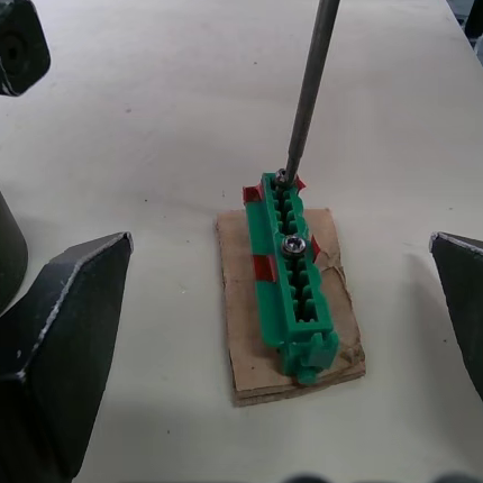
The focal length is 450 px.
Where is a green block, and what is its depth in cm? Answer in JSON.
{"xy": [294, 313], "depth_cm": 8.6}
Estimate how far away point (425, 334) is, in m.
0.098
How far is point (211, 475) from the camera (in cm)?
7.7
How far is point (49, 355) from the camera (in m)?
0.061
